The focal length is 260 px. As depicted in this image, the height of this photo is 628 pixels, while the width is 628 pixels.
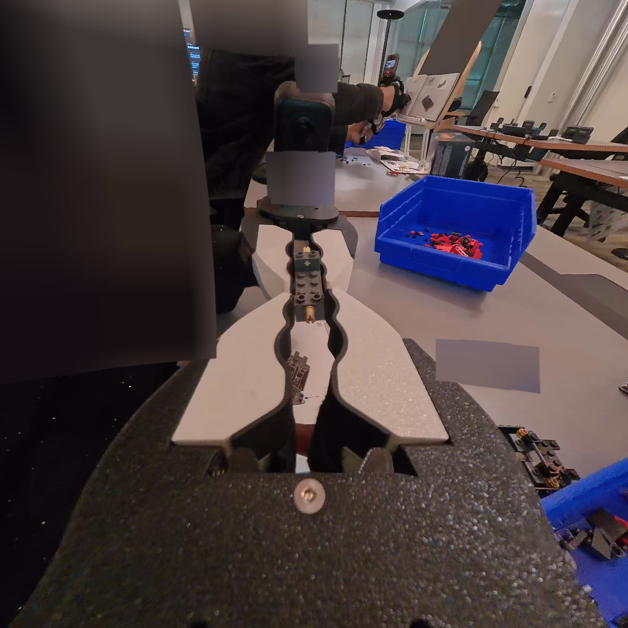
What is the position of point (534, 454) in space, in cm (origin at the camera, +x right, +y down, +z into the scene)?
(19.4, 12.4, 23.2)

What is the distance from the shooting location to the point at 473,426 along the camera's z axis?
65 mm

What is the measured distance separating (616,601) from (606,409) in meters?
0.178

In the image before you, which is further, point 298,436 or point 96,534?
point 298,436

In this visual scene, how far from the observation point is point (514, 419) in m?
0.263

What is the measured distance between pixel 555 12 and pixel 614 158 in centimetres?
412.3

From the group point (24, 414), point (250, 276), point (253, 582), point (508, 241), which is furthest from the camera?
point (508, 241)

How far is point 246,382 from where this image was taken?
7.8 centimetres

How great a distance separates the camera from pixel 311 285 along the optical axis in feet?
0.501

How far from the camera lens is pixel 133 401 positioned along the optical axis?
251 millimetres

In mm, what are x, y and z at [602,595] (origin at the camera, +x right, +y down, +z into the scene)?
(187, 182, 171)

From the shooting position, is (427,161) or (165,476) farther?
(427,161)

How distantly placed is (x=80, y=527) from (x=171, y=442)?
0.019m

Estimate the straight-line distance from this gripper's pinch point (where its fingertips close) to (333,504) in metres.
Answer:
0.105

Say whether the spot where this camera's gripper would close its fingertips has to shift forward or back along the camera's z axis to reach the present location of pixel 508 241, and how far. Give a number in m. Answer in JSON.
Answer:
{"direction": "forward", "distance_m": 0.334}

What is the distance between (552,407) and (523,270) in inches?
12.63

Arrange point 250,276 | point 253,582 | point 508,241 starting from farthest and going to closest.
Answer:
point 508,241
point 250,276
point 253,582

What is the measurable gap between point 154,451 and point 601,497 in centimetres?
29.2

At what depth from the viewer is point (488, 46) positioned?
4.963 metres

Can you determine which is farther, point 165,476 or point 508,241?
point 508,241

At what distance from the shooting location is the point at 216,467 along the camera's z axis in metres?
0.061

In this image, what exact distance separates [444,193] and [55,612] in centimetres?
73.1

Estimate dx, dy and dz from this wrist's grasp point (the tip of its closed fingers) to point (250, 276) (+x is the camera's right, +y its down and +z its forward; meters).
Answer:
(-0.073, -0.035, 0.167)

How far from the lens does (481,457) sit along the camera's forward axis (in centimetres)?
5.9

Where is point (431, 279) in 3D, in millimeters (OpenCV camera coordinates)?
(203, -59, 456)

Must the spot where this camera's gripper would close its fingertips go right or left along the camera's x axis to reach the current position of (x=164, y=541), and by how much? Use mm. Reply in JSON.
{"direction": "left", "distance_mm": 24}

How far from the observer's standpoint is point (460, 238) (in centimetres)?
54.6
